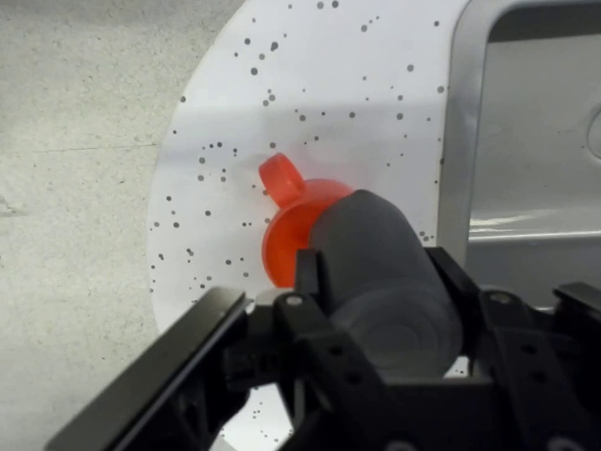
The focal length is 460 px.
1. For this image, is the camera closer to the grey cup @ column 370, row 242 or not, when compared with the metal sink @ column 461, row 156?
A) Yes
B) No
A
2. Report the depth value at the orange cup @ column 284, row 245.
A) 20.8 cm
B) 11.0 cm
A
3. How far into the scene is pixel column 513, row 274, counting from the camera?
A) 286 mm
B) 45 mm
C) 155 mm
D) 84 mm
A
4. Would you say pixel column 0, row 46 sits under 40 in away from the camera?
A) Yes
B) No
A
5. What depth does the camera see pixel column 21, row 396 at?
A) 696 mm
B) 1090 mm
B
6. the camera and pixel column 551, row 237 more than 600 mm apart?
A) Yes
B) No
B
